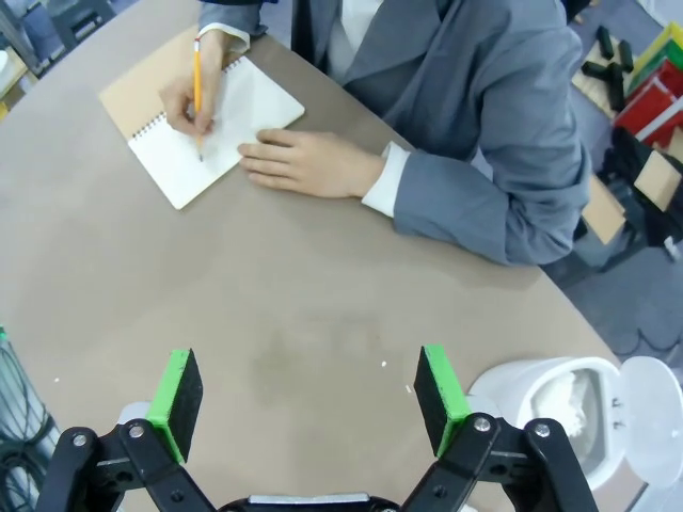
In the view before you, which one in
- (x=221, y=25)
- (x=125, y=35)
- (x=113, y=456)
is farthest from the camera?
(x=125, y=35)

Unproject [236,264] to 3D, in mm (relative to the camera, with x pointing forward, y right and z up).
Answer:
(438, -122, 0)

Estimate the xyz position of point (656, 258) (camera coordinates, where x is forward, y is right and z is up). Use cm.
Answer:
(143.6, 152.1, 2.7)

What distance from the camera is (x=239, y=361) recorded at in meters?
0.41

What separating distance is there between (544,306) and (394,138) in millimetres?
289

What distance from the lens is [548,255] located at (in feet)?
1.34

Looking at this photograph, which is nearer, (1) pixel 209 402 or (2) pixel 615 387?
(2) pixel 615 387

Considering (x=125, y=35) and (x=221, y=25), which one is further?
(x=125, y=35)

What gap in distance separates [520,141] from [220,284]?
0.36 m

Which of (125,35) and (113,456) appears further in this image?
(125,35)

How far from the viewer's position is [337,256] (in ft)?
1.46

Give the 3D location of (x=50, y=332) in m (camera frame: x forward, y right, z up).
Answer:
(0.407, -0.387, -0.090)

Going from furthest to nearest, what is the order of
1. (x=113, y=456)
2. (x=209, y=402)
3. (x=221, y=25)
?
(x=221, y=25), (x=209, y=402), (x=113, y=456)

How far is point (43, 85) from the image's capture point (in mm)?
497

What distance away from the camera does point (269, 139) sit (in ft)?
1.45

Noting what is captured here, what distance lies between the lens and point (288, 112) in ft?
1.58

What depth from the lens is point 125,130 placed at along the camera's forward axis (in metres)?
0.47

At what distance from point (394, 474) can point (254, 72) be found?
0.55 m

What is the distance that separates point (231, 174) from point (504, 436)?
442mm

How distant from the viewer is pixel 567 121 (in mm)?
321

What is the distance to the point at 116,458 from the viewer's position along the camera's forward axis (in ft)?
0.27

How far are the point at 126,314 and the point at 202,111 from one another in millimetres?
263

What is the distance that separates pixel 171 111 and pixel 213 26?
15.6 cm
